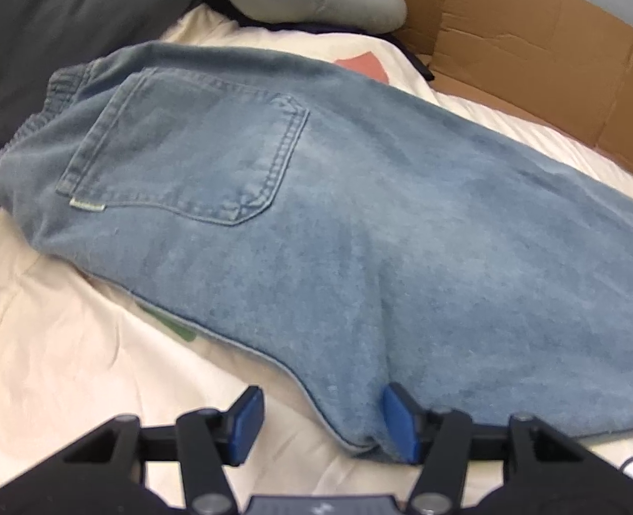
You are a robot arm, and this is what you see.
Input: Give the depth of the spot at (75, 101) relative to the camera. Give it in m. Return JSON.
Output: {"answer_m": 0.271}
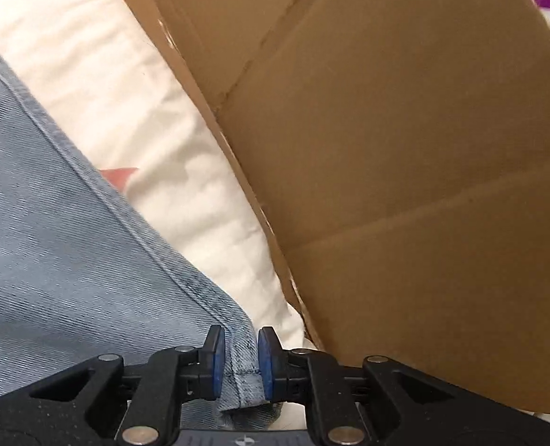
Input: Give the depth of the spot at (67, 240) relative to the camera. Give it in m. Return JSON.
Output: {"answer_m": 0.126}
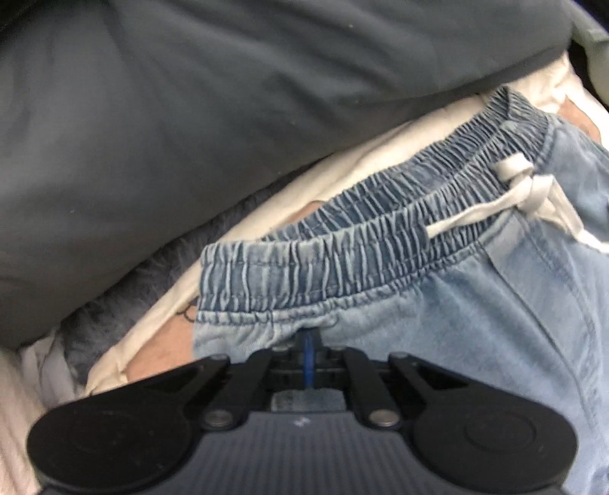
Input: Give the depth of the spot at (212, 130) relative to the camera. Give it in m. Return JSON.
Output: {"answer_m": 0.123}
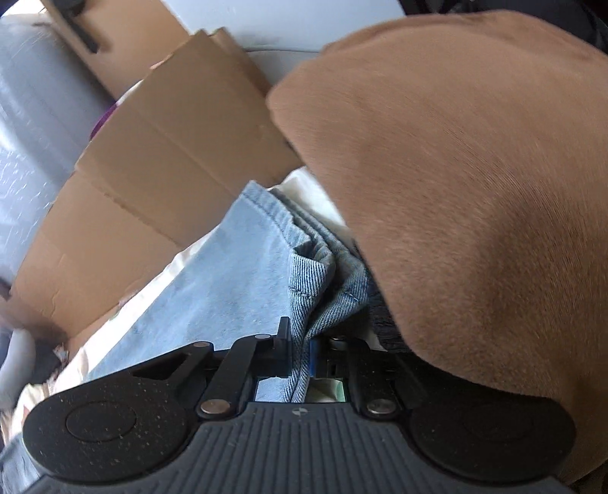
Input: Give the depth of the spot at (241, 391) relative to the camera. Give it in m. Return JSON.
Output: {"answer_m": 0.062}
